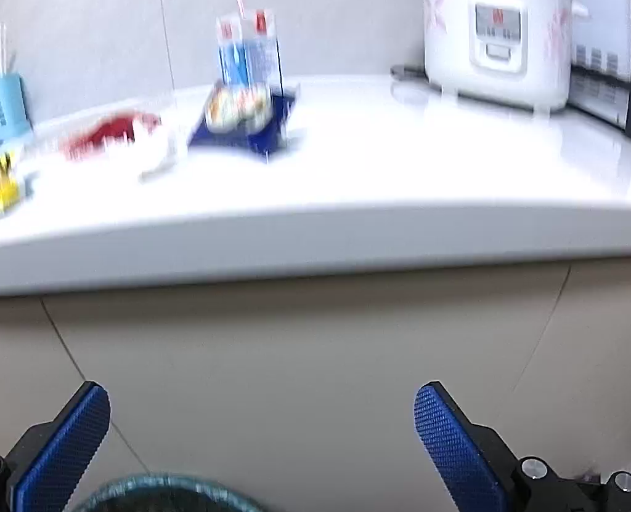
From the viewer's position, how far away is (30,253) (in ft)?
0.574

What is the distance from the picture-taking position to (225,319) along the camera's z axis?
0.758 ft

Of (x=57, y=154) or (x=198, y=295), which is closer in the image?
(x=198, y=295)

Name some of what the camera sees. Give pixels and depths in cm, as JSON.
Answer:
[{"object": "white rice cooker", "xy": [497, 26], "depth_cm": 36.4}]

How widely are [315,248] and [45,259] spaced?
15.4cm

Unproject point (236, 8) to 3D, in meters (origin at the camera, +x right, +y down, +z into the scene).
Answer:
(-0.123, -0.440, 0.558)

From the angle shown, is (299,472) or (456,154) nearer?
(456,154)

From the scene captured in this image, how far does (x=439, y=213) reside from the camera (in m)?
0.188

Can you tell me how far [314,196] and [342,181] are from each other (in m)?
0.024

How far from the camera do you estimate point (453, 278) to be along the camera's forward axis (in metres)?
0.225

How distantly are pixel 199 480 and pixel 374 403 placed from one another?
228 mm

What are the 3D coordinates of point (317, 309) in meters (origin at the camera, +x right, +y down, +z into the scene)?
(0.002, 0.033, 0.231)

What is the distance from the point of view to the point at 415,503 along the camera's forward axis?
0.450 m

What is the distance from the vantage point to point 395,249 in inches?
7.73

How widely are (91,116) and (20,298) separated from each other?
0.467 meters

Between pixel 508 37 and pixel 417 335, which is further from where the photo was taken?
pixel 508 37

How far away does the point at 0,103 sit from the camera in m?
0.497

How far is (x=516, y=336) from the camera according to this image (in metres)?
0.262
